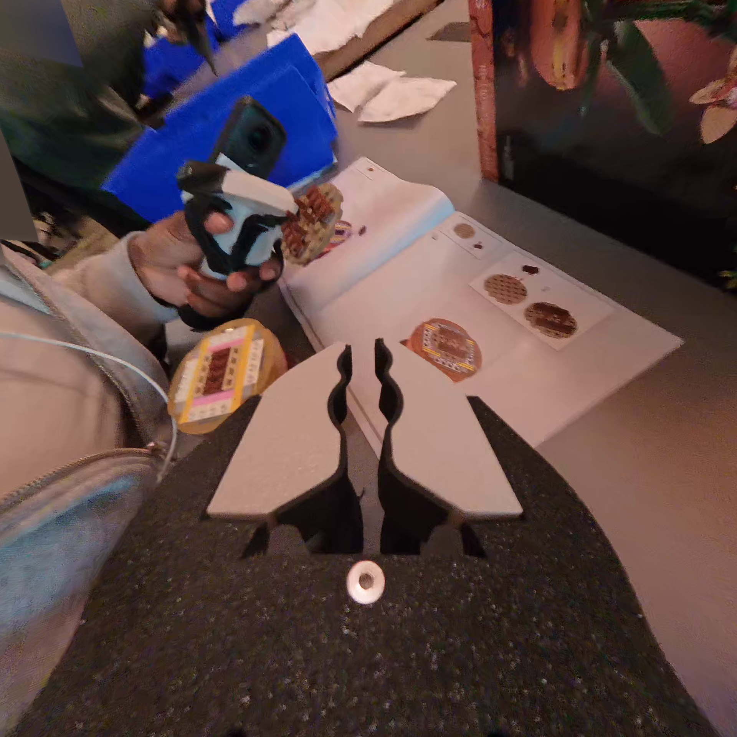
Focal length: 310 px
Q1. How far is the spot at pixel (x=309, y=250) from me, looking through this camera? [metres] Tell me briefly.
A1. The camera is separated from the spot at pixel (x=309, y=250) by 0.166 metres.

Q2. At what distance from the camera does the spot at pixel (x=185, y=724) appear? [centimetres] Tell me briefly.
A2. The spot at pixel (x=185, y=724) is at a depth of 3.7 centimetres.

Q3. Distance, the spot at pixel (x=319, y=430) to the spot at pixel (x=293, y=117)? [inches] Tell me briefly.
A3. Straight-line distance, the spot at pixel (x=319, y=430) to the spot at pixel (x=293, y=117): 16.6 inches.

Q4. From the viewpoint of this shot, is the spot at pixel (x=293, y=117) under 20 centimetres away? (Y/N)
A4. N

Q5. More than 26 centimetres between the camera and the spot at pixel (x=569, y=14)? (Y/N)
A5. N

